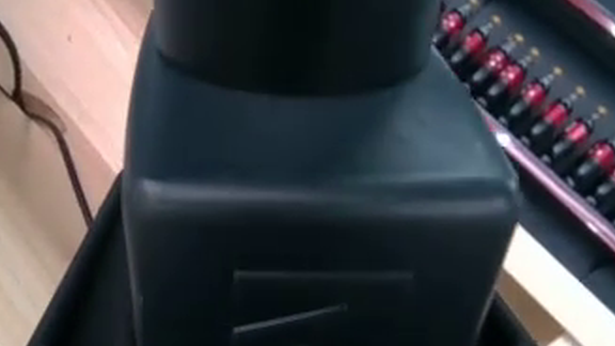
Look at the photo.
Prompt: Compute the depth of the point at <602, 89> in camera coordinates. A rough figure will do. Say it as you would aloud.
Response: Seventy-seven inches

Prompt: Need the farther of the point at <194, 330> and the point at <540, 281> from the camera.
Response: The point at <540, 281>

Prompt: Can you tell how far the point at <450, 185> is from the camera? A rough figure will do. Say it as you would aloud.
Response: Two inches

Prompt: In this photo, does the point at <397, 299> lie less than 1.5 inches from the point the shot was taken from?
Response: No

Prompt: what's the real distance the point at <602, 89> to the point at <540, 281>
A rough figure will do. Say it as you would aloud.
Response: Seventy-three inches

